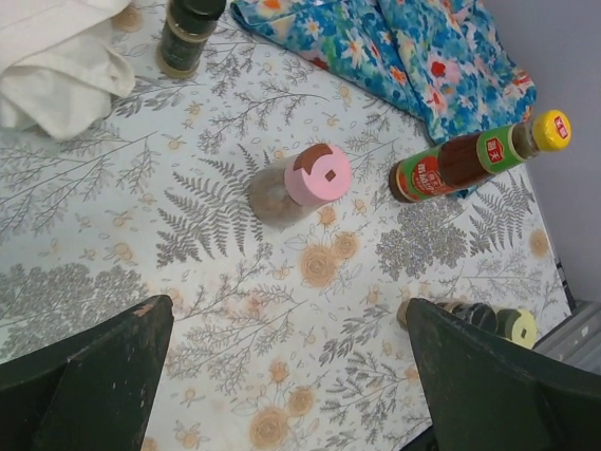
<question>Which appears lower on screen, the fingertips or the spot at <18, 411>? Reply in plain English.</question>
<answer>In the shot, the spot at <18, 411> appears lower than the fingertips.</answer>
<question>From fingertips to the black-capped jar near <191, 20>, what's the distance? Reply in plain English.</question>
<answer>The black-capped jar near <191, 20> lies roughly 26.1 centimetres from the fingertips.</answer>
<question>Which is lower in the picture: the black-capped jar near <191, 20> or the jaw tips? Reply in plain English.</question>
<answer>The jaw tips are lower in the picture.</answer>
